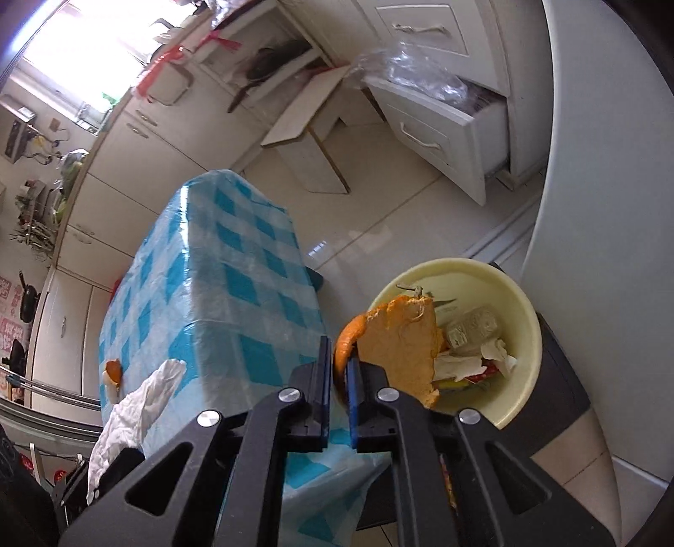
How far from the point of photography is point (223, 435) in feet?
0.20

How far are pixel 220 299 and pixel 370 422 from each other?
0.773 ft

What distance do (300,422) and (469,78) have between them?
1.622ft

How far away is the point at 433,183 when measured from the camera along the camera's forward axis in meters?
0.62

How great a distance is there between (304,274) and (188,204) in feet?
0.90

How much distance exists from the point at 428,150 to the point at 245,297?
18.58 inches

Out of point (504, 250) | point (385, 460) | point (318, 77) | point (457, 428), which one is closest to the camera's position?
point (457, 428)

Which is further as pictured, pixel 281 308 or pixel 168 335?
pixel 281 308

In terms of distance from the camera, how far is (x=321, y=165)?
2.216 ft

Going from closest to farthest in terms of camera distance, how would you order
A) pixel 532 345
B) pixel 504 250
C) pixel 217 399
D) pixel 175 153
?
1. pixel 217 399
2. pixel 532 345
3. pixel 504 250
4. pixel 175 153

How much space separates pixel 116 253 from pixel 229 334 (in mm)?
1508

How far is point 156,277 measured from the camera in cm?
30.5

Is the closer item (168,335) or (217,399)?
(217,399)

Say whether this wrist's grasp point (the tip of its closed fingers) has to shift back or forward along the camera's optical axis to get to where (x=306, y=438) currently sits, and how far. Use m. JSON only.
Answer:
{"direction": "back", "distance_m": 0.065}

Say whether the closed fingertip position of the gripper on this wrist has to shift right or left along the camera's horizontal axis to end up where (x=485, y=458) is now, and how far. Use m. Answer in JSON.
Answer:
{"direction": "right", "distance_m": 0.037}

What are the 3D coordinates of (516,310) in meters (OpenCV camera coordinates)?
(0.203, 0.031, 0.241)

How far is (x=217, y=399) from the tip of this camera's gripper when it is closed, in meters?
0.12

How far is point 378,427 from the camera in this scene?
0.07m

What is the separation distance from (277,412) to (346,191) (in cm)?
74.7

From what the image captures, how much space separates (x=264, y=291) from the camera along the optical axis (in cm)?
36.4

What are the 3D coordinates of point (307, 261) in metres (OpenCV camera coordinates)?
(-0.085, -0.062, 0.742)

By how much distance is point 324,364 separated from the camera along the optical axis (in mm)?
98

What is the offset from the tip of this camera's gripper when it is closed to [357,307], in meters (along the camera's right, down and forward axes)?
(0.047, 0.022, 0.485)

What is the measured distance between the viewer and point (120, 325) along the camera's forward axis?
0.37 m

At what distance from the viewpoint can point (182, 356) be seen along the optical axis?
0.20 meters

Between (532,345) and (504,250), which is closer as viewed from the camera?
(532,345)

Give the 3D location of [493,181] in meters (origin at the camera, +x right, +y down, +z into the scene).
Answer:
(0.392, -0.253, 0.531)
